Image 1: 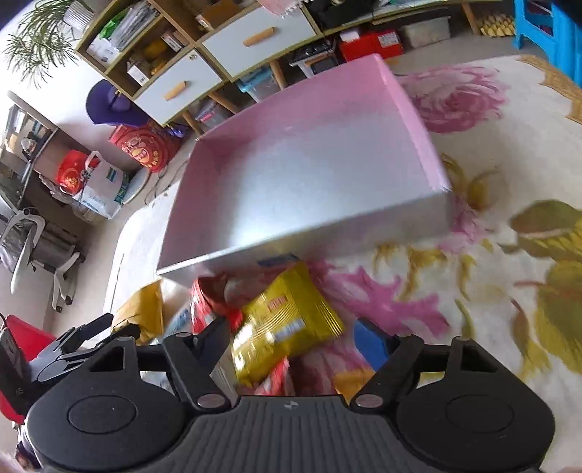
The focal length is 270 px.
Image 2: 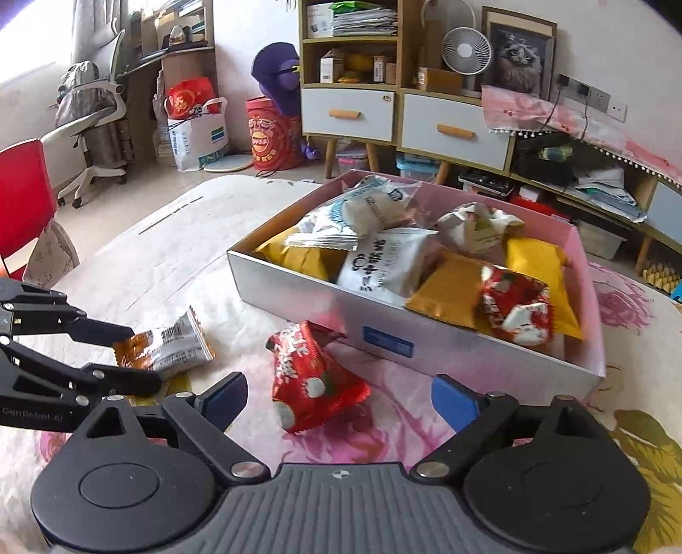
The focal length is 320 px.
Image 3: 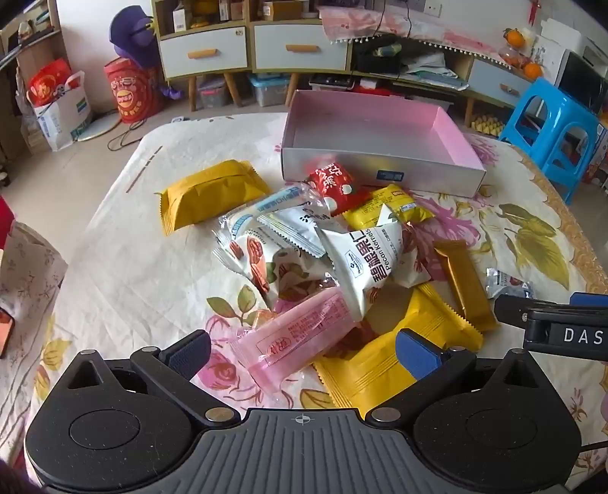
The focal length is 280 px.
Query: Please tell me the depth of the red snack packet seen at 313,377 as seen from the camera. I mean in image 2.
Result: 160 mm.
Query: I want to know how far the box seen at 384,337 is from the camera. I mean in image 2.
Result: 182 mm.
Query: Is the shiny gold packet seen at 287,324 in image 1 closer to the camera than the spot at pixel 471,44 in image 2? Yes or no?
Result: Yes.
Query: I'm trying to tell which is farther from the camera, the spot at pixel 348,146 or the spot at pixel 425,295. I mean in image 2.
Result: The spot at pixel 348,146.
